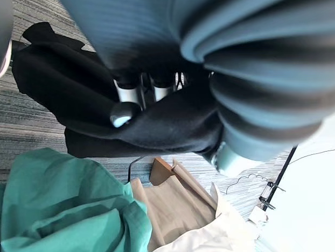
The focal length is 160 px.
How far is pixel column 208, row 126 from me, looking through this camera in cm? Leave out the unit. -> 9.7
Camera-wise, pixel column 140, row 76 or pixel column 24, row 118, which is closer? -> pixel column 140, row 76
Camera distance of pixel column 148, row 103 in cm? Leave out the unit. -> 14.0
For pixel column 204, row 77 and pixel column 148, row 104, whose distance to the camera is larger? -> pixel column 148, row 104
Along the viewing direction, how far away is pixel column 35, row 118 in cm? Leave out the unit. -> 77.9
